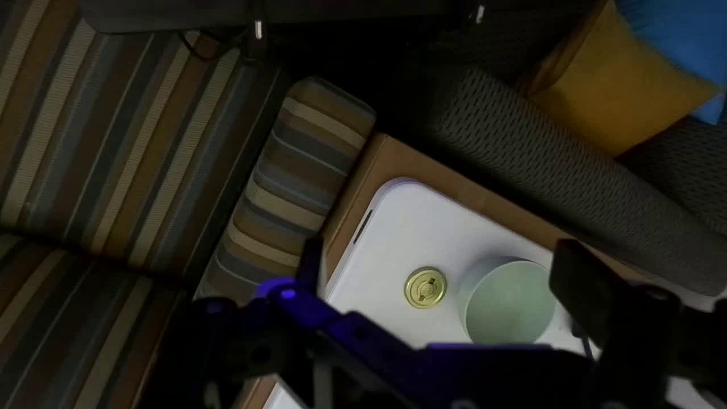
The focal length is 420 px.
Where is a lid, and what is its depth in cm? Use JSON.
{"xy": [426, 287], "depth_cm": 63.7}
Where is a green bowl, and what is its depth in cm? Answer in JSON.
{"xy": [510, 303], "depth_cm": 66.5}
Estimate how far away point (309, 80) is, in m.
0.622
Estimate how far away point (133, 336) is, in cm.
66.1
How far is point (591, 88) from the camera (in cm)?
71.1
